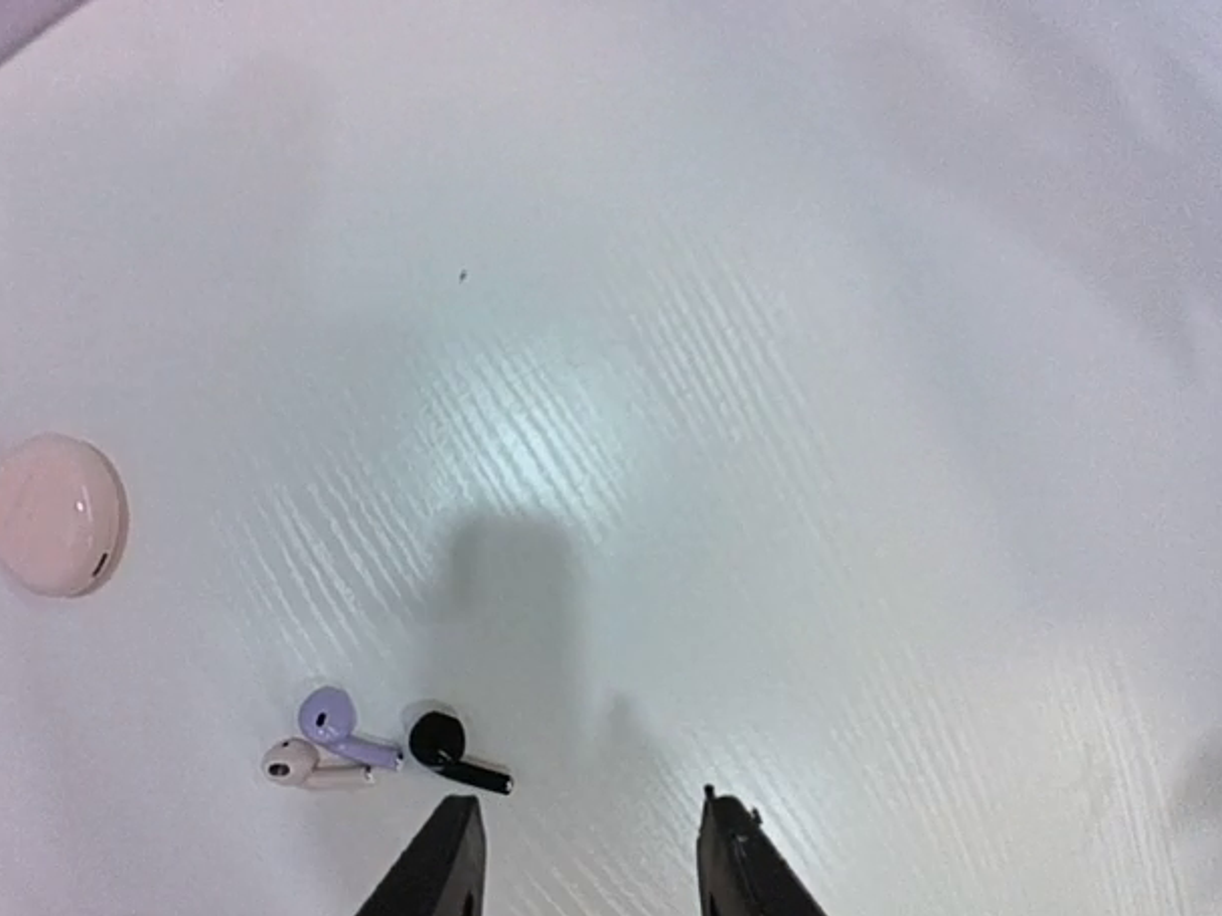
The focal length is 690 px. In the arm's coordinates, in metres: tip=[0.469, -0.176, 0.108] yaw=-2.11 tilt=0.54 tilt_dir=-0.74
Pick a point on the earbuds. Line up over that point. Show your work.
Earbuds: at (437, 743)
Where the gripper would land: (551, 689)
Gap right in the image ≈ -0.032 m
Gap up in the image ≈ -0.016 m
Image right, in the arm's axes = (cos(yaw), sin(yaw)) = (cos(-2.11), sin(-2.11)) = (-0.513, -0.858)
Image up, in the arm's axes = (-sin(yaw), cos(yaw)) = (0.858, -0.513)
Move = gap right * image right + gap up * image up = -0.032 * (-0.513, -0.858) + (-0.016) * (0.858, -0.513) = (0.003, 0.036) m
New position = tip + move = (0.469, -0.176) + (0.003, 0.036) = (0.472, -0.140) m
Distance to move = sqrt(0.003^2 + 0.036^2) = 0.036 m
Lined up already (within 0.02 m)? 0.036 >= 0.02, so no
